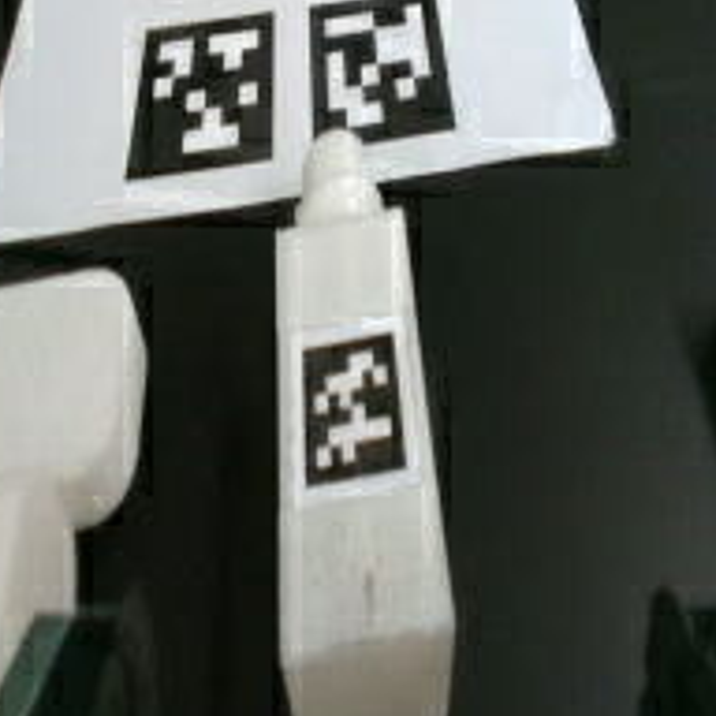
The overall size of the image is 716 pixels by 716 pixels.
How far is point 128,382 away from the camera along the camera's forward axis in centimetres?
14.2

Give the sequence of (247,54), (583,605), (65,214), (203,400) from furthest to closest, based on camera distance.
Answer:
(247,54)
(65,214)
(203,400)
(583,605)

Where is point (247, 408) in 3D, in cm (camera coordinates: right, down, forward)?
(-3.0, 0.8, 15.9)

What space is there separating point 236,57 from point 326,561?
0.460ft

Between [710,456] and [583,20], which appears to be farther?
[583,20]

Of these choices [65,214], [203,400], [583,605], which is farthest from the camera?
[65,214]

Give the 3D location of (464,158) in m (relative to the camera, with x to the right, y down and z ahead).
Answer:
(0.034, -0.036, 0.189)

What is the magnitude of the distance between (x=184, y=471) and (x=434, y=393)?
6.6 cm

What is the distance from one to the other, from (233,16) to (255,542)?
0.129 meters

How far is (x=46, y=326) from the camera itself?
14.5 cm

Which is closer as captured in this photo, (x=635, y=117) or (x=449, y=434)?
(x=449, y=434)

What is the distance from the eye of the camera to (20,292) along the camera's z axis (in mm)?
149

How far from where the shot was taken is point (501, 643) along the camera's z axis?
13.2cm

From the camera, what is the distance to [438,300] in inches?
6.64

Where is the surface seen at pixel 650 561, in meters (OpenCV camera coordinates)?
(0.068, 0.027, 0.137)

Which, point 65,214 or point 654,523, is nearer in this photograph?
point 654,523

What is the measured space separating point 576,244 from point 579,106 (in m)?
0.037

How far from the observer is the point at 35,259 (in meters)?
0.184

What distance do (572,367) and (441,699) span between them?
0.228 feet

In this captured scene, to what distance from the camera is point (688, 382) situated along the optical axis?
0.154 m

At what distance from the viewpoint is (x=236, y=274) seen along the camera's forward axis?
0.579 feet

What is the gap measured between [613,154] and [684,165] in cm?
2.1

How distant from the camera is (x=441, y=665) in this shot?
4.25 inches
